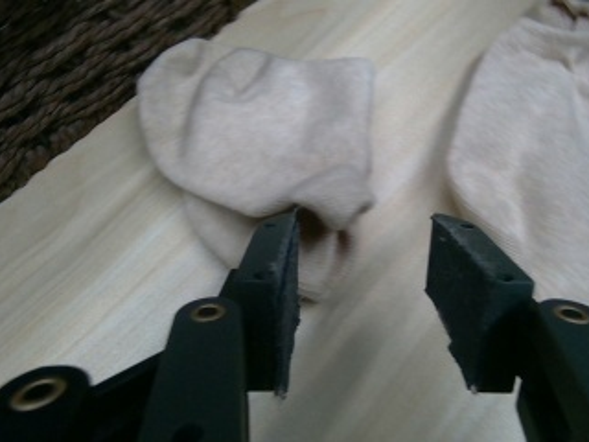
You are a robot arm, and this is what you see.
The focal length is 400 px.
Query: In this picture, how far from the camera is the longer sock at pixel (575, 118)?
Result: Approx. 6.2 inches.
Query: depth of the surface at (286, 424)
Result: Approx. 4.7 inches.
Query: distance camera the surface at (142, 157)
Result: Approx. 6.6 inches.
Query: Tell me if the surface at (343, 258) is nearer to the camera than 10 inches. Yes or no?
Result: Yes.
